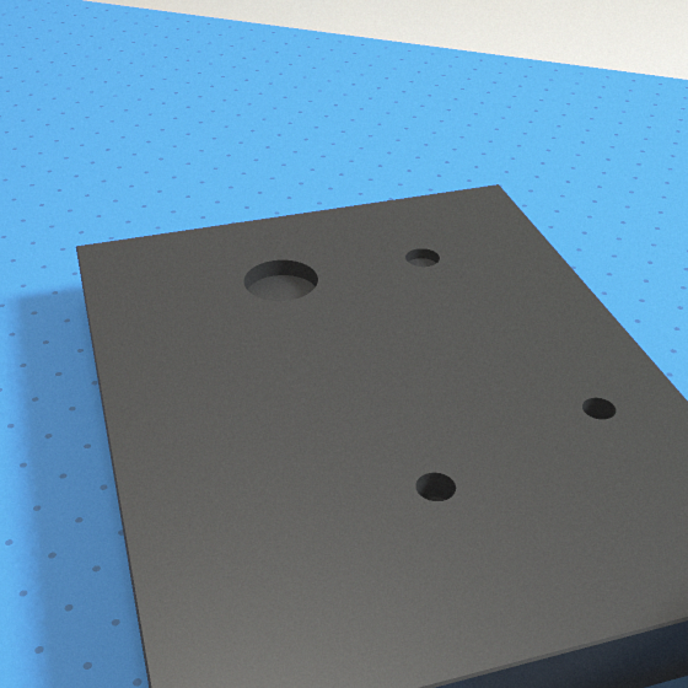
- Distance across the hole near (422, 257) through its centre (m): 0.01
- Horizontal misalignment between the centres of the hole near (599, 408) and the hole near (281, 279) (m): 0.10
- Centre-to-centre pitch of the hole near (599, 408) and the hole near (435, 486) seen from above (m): 0.05
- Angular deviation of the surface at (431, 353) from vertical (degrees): 90
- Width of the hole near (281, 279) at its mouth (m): 0.02
